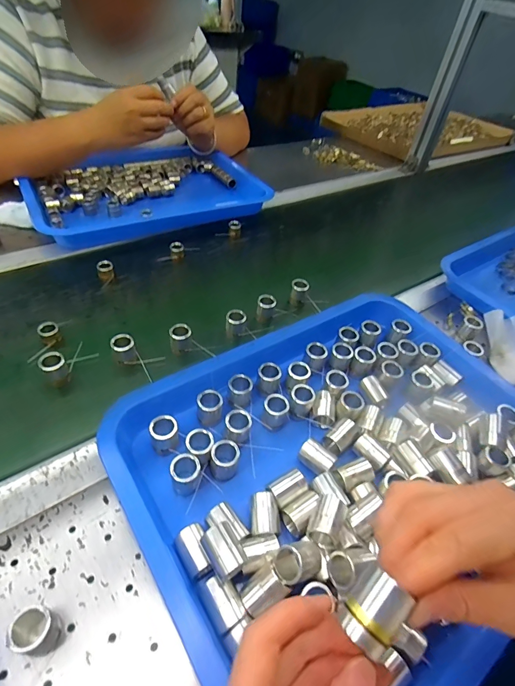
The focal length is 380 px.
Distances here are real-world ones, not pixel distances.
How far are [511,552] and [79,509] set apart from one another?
28.5cm

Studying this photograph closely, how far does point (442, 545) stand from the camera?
6.70 inches

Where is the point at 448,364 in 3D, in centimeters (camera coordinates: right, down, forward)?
(21.5, 2.5, 42.2)

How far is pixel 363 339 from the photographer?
0.44 metres

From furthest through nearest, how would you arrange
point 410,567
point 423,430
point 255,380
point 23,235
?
point 23,235
point 255,380
point 423,430
point 410,567

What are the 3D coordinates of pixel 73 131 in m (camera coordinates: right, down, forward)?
(-0.279, -0.322, 0.571)

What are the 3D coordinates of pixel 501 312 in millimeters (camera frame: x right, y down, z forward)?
(309, -38, 475)

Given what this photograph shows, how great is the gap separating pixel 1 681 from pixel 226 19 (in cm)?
295.5

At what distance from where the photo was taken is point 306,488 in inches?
12.12

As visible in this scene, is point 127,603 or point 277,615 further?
point 127,603

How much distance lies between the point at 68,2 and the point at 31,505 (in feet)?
2.18

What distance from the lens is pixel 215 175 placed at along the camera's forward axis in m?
0.76

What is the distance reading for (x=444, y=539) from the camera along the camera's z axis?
0.17 m

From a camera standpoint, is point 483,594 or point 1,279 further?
point 1,279

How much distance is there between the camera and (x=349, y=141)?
1.07m

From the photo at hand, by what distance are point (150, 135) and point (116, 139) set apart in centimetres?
5.4

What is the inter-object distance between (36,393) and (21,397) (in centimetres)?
1.3

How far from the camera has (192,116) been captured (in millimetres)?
640

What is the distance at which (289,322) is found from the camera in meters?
0.48

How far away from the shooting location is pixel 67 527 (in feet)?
0.94

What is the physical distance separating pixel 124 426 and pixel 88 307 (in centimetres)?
21.4

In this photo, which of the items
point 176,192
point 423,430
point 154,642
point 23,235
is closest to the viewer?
point 154,642

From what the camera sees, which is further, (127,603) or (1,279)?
(1,279)
